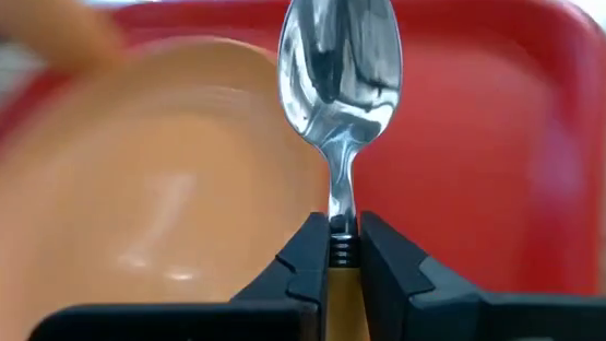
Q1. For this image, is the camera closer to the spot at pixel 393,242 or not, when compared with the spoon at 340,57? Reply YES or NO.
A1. YES

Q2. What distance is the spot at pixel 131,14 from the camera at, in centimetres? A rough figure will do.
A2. Looks like 36cm.

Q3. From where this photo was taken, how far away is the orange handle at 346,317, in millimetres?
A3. Roughly 89mm.

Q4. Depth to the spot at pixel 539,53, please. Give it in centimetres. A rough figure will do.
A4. Estimated at 18cm.

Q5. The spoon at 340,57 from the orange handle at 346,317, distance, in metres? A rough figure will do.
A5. Somewhere around 0.07m.

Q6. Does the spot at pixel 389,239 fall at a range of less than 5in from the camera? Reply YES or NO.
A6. YES

